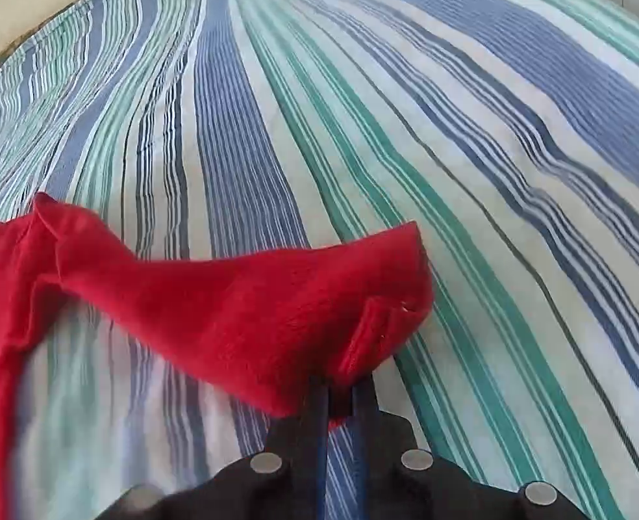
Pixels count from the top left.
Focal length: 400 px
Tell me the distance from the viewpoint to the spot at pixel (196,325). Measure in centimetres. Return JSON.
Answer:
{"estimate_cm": 15}
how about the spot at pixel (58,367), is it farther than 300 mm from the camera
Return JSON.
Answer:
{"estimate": false}
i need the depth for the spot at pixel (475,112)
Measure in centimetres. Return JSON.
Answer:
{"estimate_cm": 18}
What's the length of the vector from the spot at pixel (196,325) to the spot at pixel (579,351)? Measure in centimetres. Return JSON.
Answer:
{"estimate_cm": 14}
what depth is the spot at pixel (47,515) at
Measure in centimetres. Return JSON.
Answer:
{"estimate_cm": 14}
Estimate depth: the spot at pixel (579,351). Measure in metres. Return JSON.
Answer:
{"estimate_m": 0.11}
